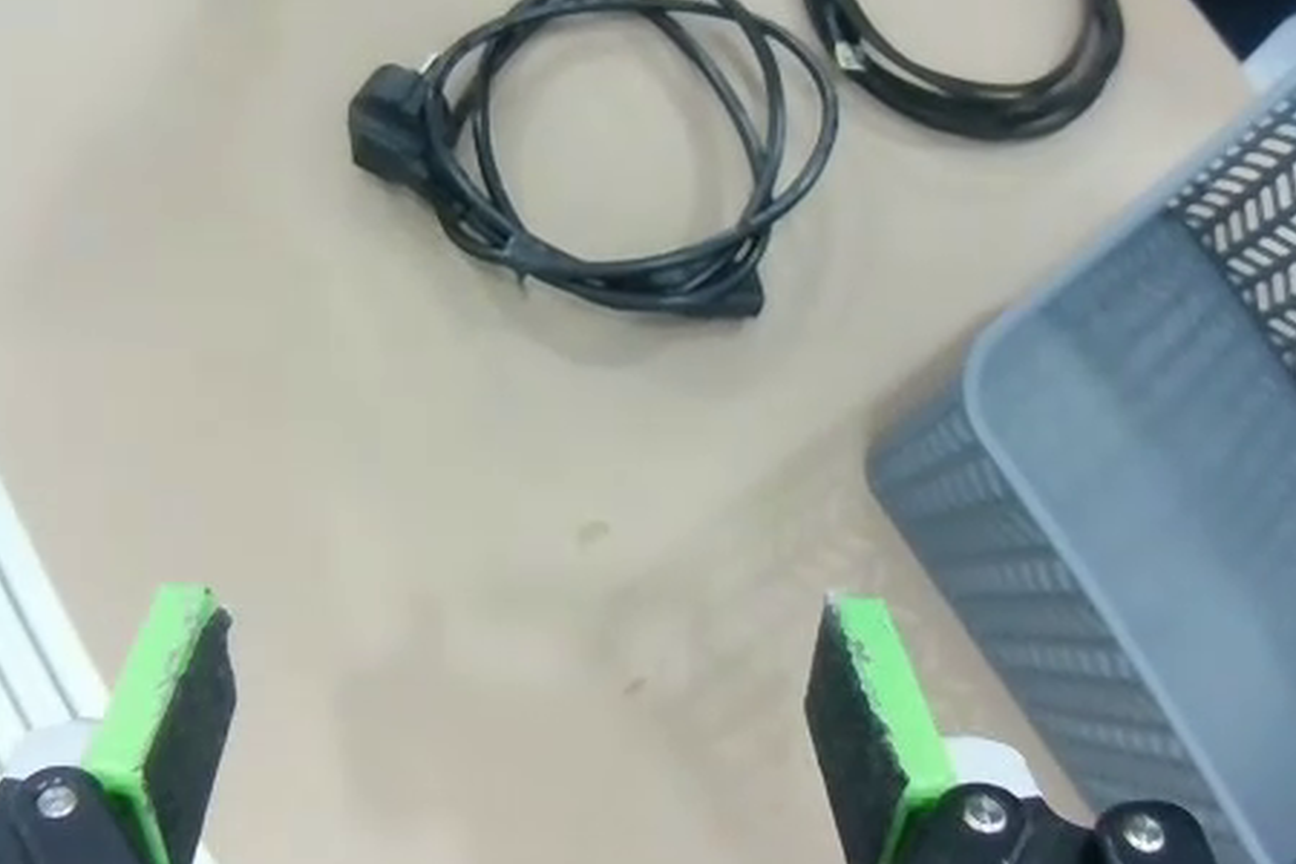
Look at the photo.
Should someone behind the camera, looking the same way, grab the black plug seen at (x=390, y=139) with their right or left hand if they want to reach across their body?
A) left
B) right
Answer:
B
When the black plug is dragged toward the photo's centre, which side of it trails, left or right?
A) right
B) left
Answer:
B
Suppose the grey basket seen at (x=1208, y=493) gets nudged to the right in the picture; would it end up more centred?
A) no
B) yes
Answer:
A
